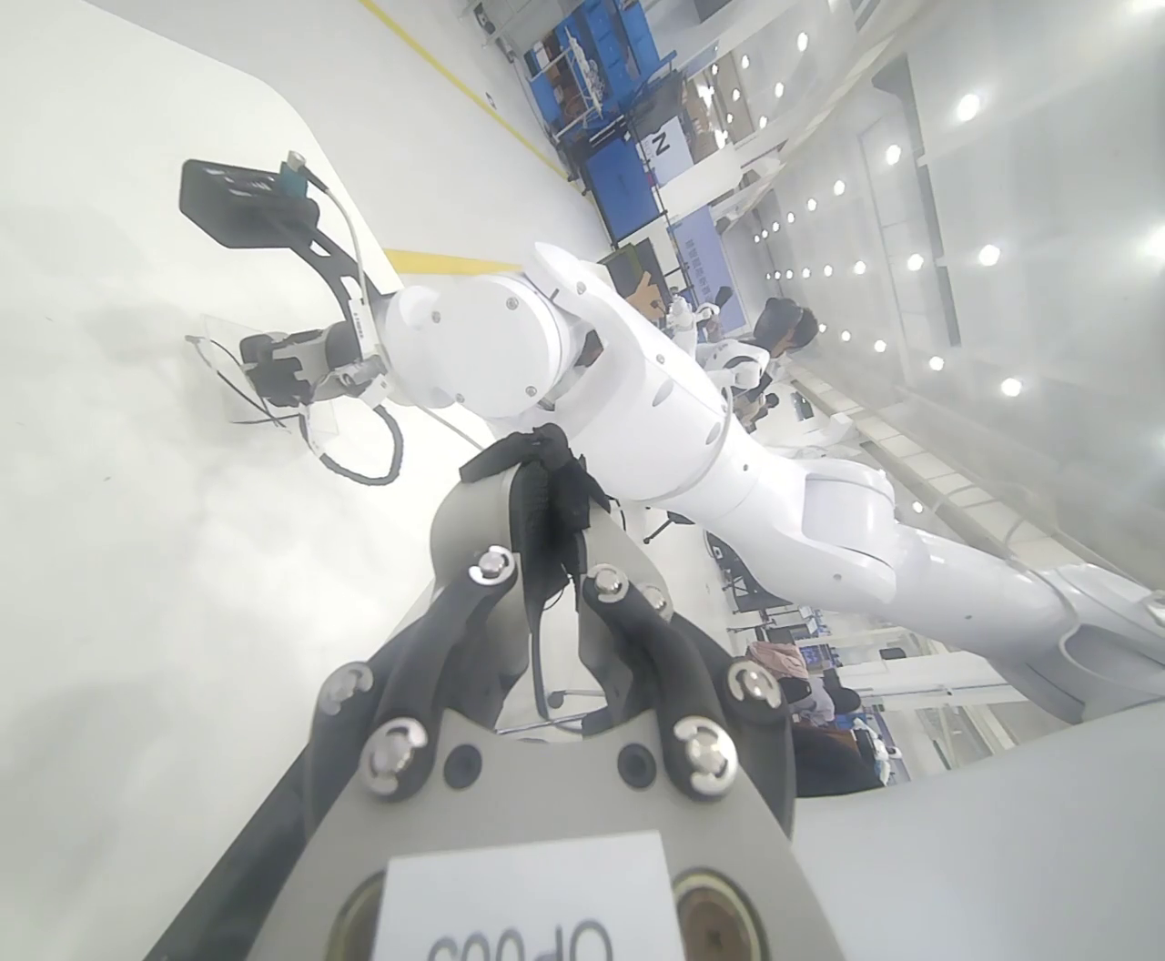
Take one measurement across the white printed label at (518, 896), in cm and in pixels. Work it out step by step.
True size ~ 3.5 cm
Edge pixels: (383, 896), (672, 896)
Size in pixels = 672 - 383 = 289 px
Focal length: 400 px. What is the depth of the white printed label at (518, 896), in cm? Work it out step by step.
Depth = focal length * true size / size in pixels = 400 * 3.5 / 289 = 4.8 cm
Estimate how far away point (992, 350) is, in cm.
426.3
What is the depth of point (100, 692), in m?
0.234
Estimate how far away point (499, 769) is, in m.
0.061
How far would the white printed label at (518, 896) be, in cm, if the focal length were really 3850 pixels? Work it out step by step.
Depth = focal length * true size / size in pixels = 3850 * 3.5 / 289 = 46.6 cm
